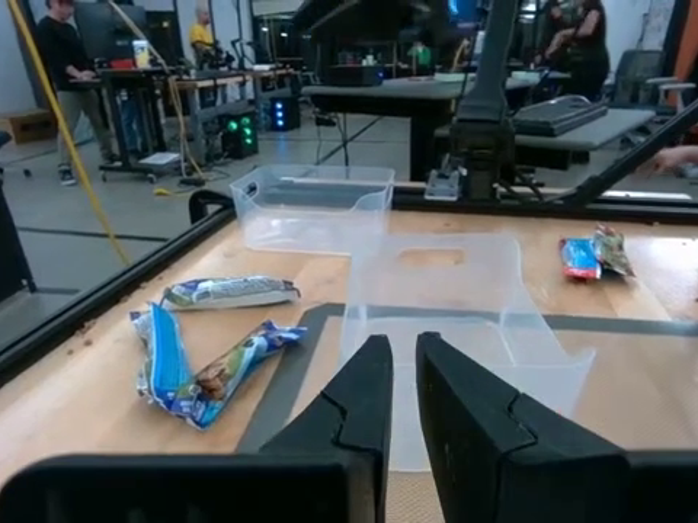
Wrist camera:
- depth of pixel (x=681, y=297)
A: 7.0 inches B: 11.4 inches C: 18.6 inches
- C
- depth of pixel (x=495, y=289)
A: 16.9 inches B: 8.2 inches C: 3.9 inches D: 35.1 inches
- A
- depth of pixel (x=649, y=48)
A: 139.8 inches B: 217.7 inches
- B
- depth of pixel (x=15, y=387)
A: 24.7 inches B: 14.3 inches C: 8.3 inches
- B
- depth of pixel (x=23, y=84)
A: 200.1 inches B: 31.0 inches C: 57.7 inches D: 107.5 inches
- A
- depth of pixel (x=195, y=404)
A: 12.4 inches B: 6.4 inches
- A
